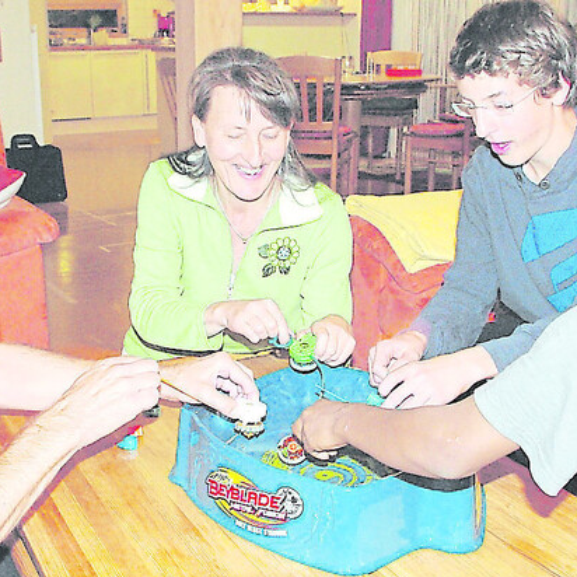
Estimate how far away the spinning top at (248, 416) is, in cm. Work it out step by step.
Endpoints: (249, 399), (249, 438)
Real size ≈ 6.8 cm
Apparent size = 438 - 399 = 39 px
Focal length ≈ 890 px
Depth = focal length · real size / apparent size = 890 · 6.8 / 39 = 155.2 cm
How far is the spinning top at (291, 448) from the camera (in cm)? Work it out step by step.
Endpoints: (281, 438), (299, 465)
Real size ≈ 5.6 cm
Apparent size = √((299 - 281)² + (465 - 438)²) = 32 px
Depth = focal length · real size / apparent size = 890 · 5.6 / 32 = 155.8 cm
